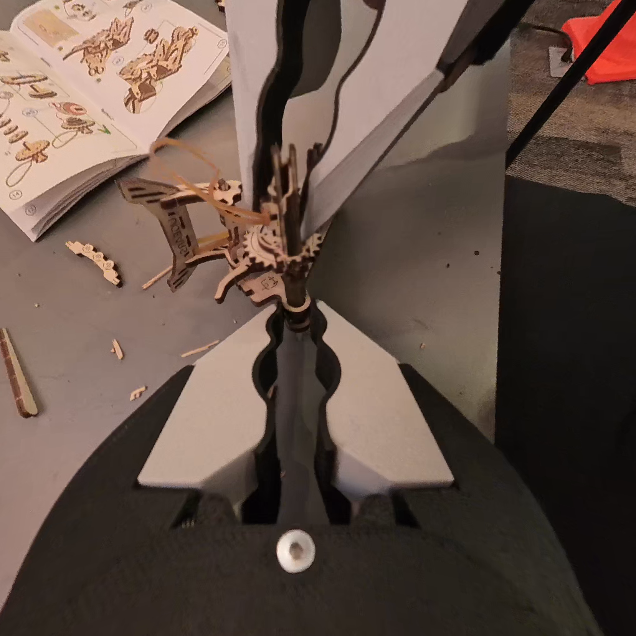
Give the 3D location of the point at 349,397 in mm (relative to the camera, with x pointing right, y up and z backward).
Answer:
(8, -22, -82)

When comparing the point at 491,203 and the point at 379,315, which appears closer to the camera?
the point at 379,315

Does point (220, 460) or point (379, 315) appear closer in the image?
point (220, 460)

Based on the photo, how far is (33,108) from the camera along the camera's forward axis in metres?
0.185

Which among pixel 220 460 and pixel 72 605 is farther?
pixel 220 460

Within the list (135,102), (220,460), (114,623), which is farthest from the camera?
(135,102)

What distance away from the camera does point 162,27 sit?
21.1cm

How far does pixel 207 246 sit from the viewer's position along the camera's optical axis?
0.472 ft

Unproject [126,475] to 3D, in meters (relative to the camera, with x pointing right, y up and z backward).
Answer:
(-0.040, -0.033, -0.059)

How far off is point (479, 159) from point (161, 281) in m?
0.207

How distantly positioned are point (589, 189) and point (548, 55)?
1.985ft

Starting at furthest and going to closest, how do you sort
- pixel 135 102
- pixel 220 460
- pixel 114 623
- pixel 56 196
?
1. pixel 135 102
2. pixel 56 196
3. pixel 220 460
4. pixel 114 623

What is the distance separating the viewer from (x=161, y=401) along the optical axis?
78 mm

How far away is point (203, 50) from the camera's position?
0.202 metres

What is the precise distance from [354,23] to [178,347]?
0.874 ft

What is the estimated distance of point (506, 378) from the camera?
0.533 ft

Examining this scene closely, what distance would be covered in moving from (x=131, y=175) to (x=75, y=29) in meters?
0.133

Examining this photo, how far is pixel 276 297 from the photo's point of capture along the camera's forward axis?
137mm

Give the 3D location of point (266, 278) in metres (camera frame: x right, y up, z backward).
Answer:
(-0.024, 0.017, -0.139)

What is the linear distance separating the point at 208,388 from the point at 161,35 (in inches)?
9.95

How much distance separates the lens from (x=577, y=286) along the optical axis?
183 millimetres

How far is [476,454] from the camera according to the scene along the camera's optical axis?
6.9 centimetres

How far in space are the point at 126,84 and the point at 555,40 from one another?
1.756 metres
